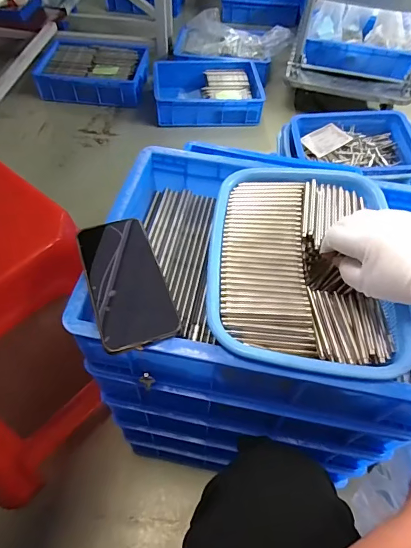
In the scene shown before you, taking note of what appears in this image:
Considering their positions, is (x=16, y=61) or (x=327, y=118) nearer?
(x=327, y=118)

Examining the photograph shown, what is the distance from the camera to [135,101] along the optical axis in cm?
149.8

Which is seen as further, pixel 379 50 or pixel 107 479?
pixel 379 50

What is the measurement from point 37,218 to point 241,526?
449 millimetres

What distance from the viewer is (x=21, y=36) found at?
1.661 metres

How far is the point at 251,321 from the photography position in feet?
1.314

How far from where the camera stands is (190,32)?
1.702 metres

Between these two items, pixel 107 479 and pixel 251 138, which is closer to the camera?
pixel 107 479

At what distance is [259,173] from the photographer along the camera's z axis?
1.751ft

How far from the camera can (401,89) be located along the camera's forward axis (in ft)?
4.455

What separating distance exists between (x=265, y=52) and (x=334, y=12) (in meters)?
0.323

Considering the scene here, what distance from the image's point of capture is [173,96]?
5.109 ft

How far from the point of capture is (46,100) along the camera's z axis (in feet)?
5.053

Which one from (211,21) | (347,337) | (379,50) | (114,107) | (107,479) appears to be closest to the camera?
(347,337)

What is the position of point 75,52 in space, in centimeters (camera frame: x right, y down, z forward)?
(-52.3, -89.2, 157.1)

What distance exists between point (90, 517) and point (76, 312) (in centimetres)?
53.8

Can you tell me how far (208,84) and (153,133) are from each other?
1.074ft

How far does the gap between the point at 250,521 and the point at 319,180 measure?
0.409m

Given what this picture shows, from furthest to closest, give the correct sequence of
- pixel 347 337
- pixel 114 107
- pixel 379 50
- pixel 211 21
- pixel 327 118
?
pixel 211 21, pixel 114 107, pixel 379 50, pixel 327 118, pixel 347 337

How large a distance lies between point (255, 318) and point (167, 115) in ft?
4.018

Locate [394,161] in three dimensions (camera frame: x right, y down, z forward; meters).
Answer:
(0.493, -0.293, 1.020)

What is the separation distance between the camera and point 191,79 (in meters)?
1.552

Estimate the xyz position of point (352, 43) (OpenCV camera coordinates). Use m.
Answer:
(0.507, -0.796, 1.348)
